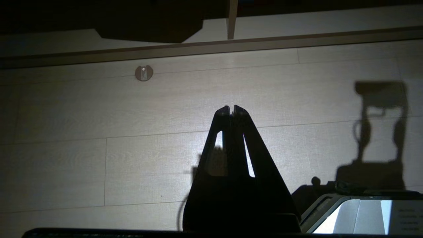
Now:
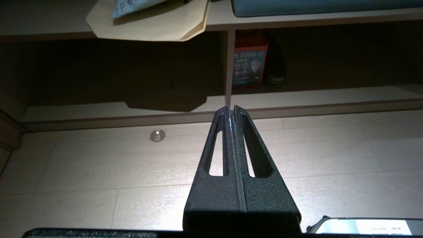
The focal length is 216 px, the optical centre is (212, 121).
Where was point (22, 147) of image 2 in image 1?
out of view
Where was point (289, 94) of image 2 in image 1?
[313, 16]
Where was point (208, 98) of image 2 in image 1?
[204, 22]
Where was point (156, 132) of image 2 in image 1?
[142, 68]
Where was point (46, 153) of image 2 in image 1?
[14, 97]
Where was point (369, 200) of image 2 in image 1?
[385, 150]
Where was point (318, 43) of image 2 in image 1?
out of view
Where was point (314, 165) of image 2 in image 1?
[330, 110]
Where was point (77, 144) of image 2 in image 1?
[48, 86]
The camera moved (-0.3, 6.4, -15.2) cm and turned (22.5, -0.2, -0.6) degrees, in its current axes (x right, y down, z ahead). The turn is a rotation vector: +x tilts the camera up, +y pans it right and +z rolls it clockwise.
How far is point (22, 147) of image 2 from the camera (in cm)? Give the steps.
Same point in image 1: out of view, so can't triangulate
Estimated depth ~ 85.8 cm
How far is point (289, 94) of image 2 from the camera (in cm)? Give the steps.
Same point in image 1: (313, 16)
Lens distortion: small
With the camera's turn undone = (313, 16) rotated by (-22.5, 0.2, 0.6) degrees = (305, 109)
Shift in x = 305 - 289 = 16 px
Pixels from centre = 305 - 212 = 93 px
Depth = (focal length * move right - pixels from centre * move ahead) / shift = (216 * (-0.3) - 93 * (-15.2)) / 16 = (-64.8 - (-1413.6)) / 16 = 1348.8 / 16 = 84.3 cm
